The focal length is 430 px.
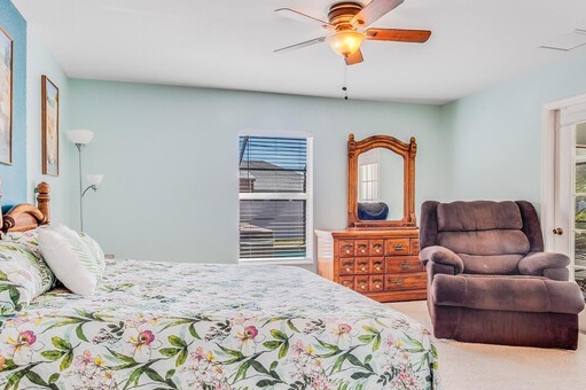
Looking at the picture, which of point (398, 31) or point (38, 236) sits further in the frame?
point (398, 31)

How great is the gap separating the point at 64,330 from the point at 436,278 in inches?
108

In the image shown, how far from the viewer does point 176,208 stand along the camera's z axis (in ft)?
15.6

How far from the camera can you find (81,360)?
63.3 inches

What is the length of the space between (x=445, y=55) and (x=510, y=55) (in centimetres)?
60

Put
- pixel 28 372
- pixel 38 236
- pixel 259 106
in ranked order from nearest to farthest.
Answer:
pixel 28 372 < pixel 38 236 < pixel 259 106

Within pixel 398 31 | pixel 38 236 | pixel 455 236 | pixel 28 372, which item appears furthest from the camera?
pixel 455 236

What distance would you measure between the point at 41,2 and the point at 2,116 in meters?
0.83

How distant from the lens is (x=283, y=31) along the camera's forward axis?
10.8 feet

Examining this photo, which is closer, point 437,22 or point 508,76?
point 437,22

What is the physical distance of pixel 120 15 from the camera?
9.81 ft

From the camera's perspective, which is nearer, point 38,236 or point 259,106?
point 38,236

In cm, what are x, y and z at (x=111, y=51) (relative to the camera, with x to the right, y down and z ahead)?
(-156, -123, 367)

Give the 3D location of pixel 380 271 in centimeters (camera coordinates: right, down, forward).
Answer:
(101, 89, 495)

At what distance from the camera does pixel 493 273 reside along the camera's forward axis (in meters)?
3.89

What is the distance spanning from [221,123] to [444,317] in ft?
10.3

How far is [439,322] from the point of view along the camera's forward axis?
3.44 m

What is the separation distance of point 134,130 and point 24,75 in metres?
1.64

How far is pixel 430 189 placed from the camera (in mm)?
5805

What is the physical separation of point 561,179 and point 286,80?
2890 mm

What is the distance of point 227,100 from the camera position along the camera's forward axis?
4971mm

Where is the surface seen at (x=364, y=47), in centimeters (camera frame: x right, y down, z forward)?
(60, -124, 366)

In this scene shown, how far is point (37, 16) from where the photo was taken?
3.00 metres
